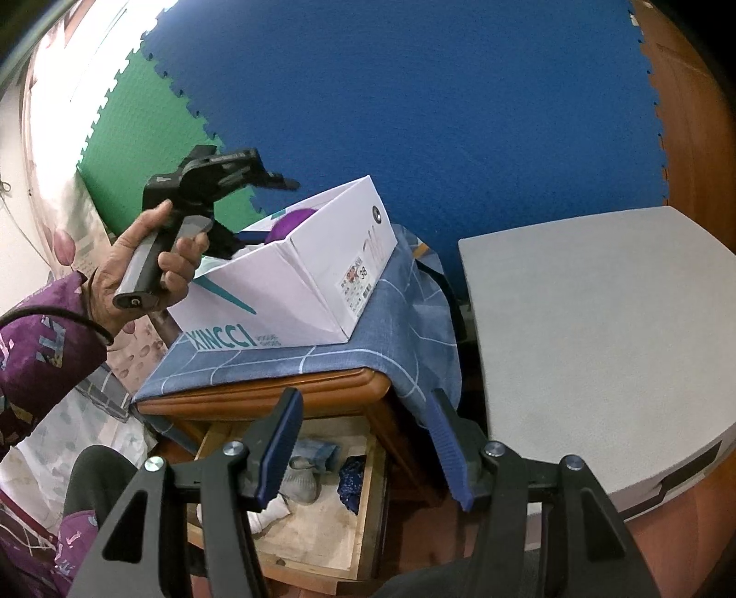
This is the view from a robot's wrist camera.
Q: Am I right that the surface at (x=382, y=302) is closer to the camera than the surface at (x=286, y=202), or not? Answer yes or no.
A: Yes.
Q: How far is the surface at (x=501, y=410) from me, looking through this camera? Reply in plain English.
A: The surface at (x=501, y=410) appears at a camera distance of 7.3 inches.
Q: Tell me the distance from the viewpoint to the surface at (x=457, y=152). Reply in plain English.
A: In this image, the depth of the surface at (x=457, y=152) is roughly 17.6 inches.
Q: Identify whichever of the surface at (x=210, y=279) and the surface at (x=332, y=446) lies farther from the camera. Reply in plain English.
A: Of the surface at (x=210, y=279) and the surface at (x=332, y=446), the more distant from the viewpoint is the surface at (x=332, y=446).
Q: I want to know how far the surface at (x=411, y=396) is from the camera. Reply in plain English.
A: The scene depth at the surface at (x=411, y=396) is 10.8 inches.
